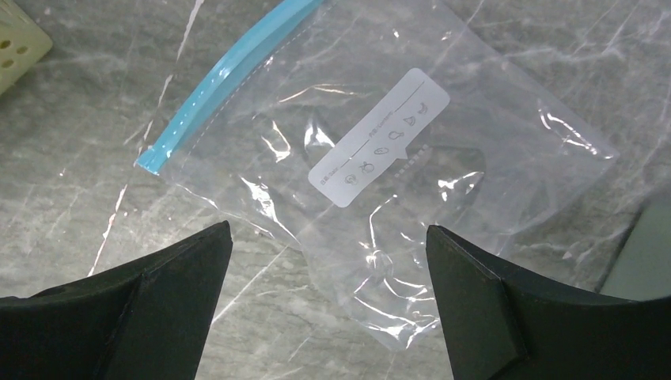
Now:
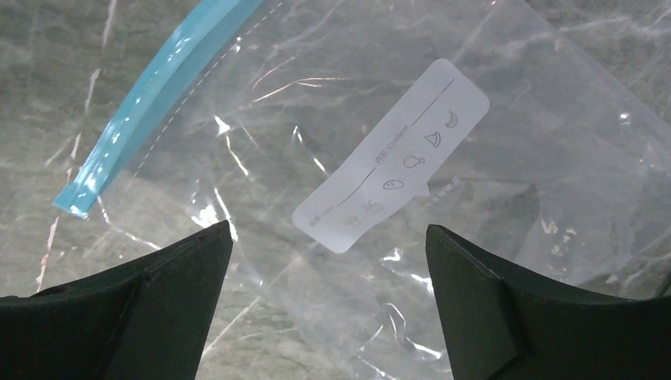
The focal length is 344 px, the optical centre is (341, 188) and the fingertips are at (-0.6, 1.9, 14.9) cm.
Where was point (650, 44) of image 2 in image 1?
[573, 68]
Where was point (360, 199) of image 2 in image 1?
[357, 161]
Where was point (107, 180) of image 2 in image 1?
[170, 155]
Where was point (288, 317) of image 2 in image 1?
[298, 277]
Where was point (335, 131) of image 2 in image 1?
[339, 124]
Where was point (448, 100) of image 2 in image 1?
[420, 96]
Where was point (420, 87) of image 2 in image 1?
[400, 87]
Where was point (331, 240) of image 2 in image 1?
[337, 195]
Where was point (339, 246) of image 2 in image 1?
[343, 201]
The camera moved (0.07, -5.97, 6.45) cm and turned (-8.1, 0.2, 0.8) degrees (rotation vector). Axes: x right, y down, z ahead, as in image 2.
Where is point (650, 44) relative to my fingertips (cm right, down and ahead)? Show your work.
Match in image 1: (573, 68)
Lens distortion: small
Corrected for the turn = (573, 68) rotated by (8.1, -0.2, -0.8) degrees = (584, 7)
Parallax in x = 584 - 650 = -66 px
Pixels from centre = 584 - 341 = 243 px
Depth = (focal length * move right - pixels from centre * move ahead) / parallax = (344 * 0.07 - 243 * 6.45) / (-66) = (24.08 - 1567.35) / (-66) = -1543.27 / (-66) = 23.4 cm
Right of the camera: about 21.2 cm
Down from the camera: about -9.9 cm
From the fingertips = (right, down, depth) - fingertips = (21.2, -9.9, 23.4) - (-0.6, 1.9, 14.9) = (21.8, -11.8, 8.5) cm
Between the fingers? no
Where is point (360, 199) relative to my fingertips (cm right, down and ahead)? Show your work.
Match in image 1: (357, 161)
Lens distortion: small
Corrected for the turn = (357, 161) rotated by (8.1, -0.2, -0.8) degrees = (355, 111)
Parallax in y = 111 - 199 = -88 px
Pixels from centre = 111 - 188 = -77 px
Depth = (focal length * move down - pixels from centre * move ahead) / parallax = (344 * (-5.97) - (-77) * 6.45) / (-88) = (-2053.68 - (-496.65)) / (-88) = -1557.03 / (-88) = 17.7 cm
Right of the camera = (x - centre x) * depth / focal length = (360 - 341) * 17.7 / 344 = 1.0 cm
Down from the camera = (y - centre y) * depth / focal length = (199 - 188) * 17.7 / 344 = 0.6 cm
From the fingertips = (right, down, depth) - fingertips = (1.0, 0.6, 17.7) - (-0.6, 1.9, 14.9) = (1.6, -1.3, 2.8) cm
Between the fingers? no
